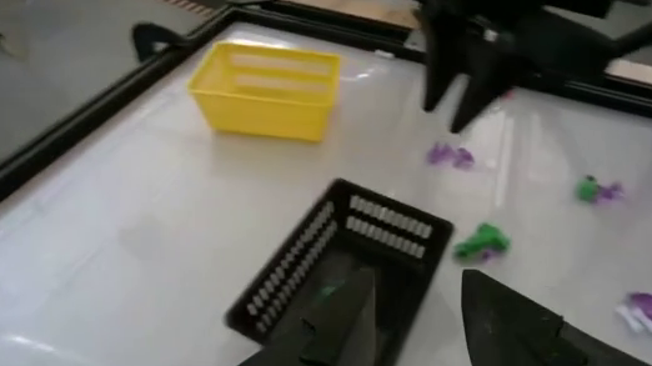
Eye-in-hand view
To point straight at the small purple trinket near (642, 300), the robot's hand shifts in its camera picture down.
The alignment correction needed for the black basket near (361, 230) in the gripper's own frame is 3 cm left and 8 cm down.
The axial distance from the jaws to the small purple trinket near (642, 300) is 21 cm.
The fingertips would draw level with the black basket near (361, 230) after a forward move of 25 cm.
